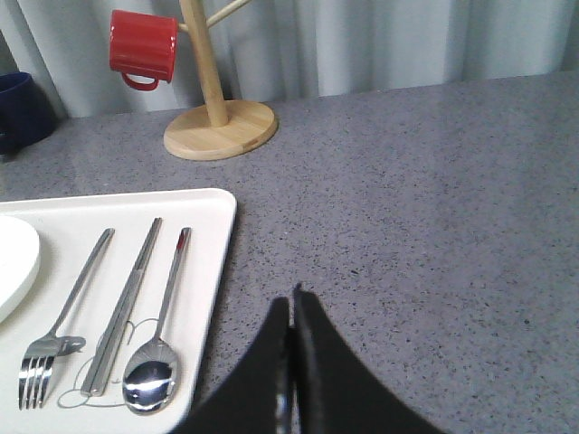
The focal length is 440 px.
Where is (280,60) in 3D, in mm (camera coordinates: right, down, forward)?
(-8, -208, 633)

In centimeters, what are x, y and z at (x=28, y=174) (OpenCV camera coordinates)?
(-32.1, -3.9, 55.9)

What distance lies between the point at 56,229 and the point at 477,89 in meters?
0.546

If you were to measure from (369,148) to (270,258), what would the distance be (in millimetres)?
203

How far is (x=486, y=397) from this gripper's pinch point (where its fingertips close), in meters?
0.213

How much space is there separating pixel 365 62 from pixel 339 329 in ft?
1.404

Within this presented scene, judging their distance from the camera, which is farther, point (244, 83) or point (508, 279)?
point (244, 83)

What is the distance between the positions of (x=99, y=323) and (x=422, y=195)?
311mm

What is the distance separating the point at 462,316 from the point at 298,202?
0.627ft

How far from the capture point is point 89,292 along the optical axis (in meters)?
0.383

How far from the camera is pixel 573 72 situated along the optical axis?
2.023 ft

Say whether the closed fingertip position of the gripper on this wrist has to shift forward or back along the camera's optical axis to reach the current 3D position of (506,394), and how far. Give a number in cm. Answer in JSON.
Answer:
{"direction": "forward", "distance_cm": 15.6}

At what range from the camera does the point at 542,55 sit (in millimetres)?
606

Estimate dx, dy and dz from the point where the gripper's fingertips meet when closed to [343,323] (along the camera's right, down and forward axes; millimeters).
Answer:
(39, 54, 211)

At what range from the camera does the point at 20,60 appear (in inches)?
25.37

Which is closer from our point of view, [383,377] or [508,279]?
[383,377]

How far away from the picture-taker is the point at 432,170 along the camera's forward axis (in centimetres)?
46.9

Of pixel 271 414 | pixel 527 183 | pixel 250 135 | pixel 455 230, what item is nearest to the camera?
pixel 271 414

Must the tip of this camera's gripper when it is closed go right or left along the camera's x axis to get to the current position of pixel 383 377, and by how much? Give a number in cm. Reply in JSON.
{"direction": "right", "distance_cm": 6.0}

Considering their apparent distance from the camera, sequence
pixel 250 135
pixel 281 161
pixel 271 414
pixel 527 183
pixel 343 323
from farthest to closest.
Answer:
pixel 250 135
pixel 281 161
pixel 527 183
pixel 343 323
pixel 271 414

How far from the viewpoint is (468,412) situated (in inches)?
10.51

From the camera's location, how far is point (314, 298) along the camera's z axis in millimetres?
109

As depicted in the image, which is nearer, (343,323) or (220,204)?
(343,323)

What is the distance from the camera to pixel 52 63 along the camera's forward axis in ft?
2.098

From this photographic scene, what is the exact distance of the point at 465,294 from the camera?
1.103 feet

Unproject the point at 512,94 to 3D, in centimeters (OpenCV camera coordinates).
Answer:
(29.5, -14.6, 58.6)

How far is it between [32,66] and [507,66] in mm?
672
